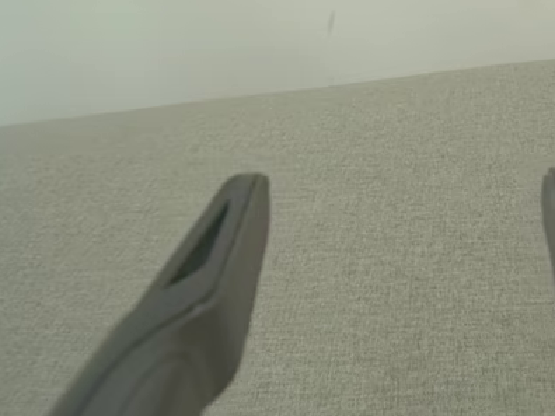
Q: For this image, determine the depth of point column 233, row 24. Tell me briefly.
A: Looking through the camera, point column 233, row 24 is about 66.3 cm away.
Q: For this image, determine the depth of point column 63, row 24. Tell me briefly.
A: Looking through the camera, point column 63, row 24 is about 70.8 cm away.
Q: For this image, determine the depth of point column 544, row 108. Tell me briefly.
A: Looking through the camera, point column 544, row 108 is about 37.4 cm away.
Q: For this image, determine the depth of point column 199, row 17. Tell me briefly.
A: Looking through the camera, point column 199, row 17 is about 66.7 cm away.
